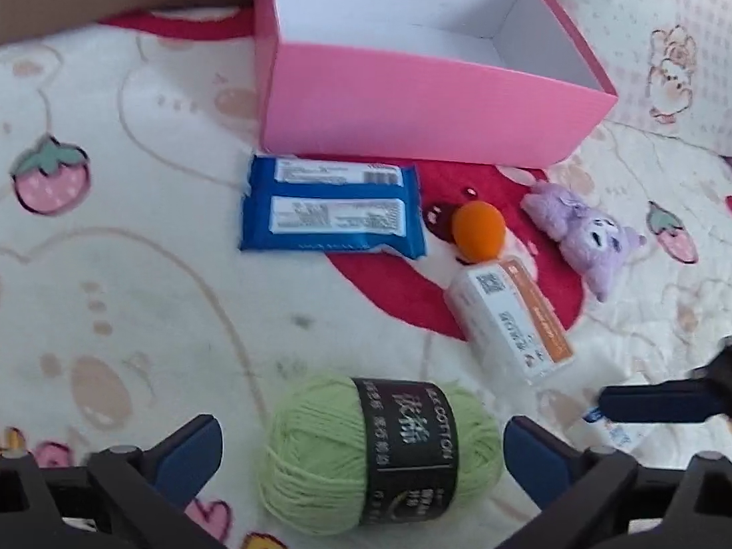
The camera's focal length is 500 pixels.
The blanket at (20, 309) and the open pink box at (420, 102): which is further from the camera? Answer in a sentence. I think the open pink box.
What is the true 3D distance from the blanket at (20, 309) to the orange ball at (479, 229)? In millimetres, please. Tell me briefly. Looks like 312 millimetres.
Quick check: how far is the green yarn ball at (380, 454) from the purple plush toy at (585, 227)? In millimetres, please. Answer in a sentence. It's about 274 millimetres.
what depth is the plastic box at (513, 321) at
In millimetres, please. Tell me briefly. Looks like 306 millimetres.
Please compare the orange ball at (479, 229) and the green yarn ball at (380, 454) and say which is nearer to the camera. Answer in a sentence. It's the green yarn ball.
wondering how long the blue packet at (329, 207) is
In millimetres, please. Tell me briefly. around 120 millimetres
